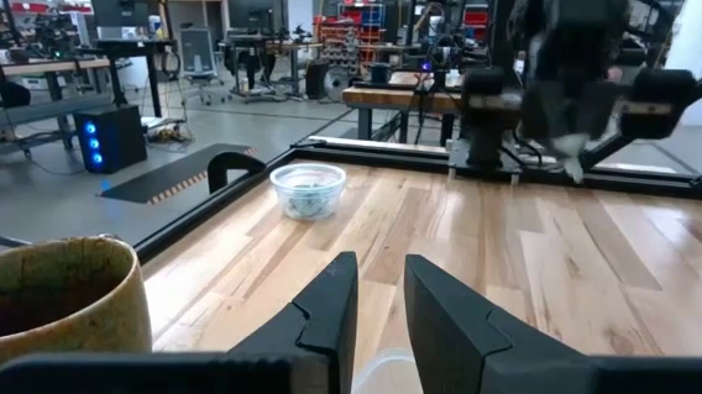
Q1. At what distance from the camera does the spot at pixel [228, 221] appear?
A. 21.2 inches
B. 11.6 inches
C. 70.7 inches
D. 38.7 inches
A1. A.

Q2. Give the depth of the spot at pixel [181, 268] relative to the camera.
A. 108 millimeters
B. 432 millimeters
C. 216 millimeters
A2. B.

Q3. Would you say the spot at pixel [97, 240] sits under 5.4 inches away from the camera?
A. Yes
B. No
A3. B.

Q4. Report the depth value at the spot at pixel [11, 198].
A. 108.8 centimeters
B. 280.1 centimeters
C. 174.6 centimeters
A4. B.

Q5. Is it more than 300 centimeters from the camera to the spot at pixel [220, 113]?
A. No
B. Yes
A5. B.

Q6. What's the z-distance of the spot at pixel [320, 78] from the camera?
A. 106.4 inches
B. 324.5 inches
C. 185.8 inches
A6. C.

